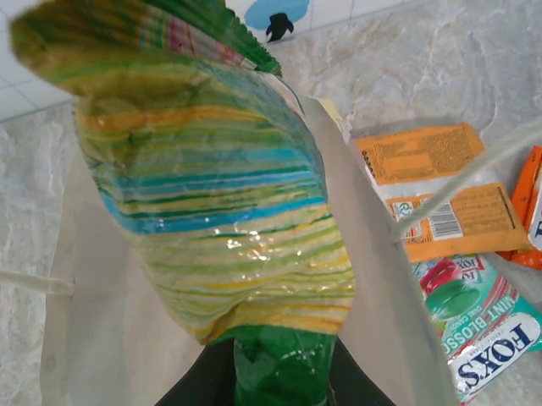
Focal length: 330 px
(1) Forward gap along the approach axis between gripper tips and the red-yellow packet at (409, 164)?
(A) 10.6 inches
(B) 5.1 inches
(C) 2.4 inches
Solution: A
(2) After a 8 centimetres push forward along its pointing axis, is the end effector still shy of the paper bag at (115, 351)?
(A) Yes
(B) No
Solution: A
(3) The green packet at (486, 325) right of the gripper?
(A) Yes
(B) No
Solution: A
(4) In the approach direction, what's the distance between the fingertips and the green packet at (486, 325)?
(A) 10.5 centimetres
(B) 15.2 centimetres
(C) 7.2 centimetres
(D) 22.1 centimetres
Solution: B
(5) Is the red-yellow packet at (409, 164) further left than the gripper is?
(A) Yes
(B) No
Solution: B
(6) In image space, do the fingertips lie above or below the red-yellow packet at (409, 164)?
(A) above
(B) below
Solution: B
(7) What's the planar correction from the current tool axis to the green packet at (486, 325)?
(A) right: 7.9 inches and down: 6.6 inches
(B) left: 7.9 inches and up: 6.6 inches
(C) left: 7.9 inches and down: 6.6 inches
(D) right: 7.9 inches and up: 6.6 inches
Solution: A
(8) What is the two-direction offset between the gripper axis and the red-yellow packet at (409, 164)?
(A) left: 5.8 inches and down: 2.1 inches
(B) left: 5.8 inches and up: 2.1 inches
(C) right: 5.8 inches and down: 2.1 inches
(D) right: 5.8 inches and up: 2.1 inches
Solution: C
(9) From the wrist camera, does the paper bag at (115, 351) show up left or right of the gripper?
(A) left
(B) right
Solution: A
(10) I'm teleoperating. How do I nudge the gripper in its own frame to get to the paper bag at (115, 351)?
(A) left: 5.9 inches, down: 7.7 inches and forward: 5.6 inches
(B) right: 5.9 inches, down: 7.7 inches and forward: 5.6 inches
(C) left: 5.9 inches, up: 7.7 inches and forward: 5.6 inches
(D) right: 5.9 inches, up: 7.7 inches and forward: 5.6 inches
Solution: A
